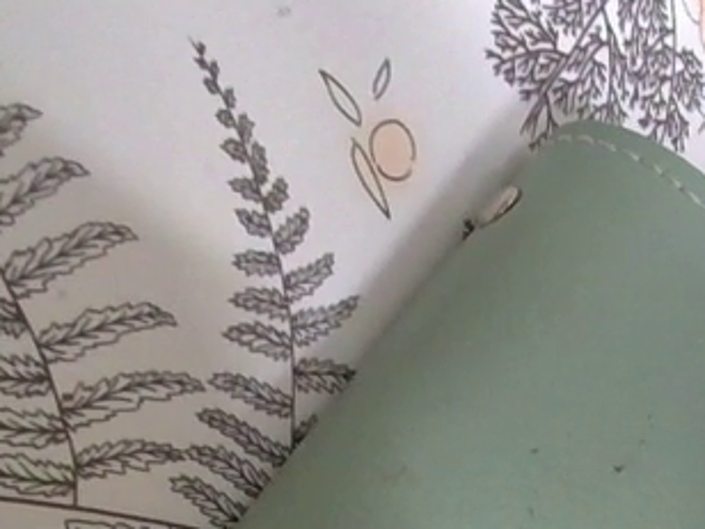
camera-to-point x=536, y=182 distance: 11.6 cm
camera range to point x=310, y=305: 10.6 cm
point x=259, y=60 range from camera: 10.2 cm
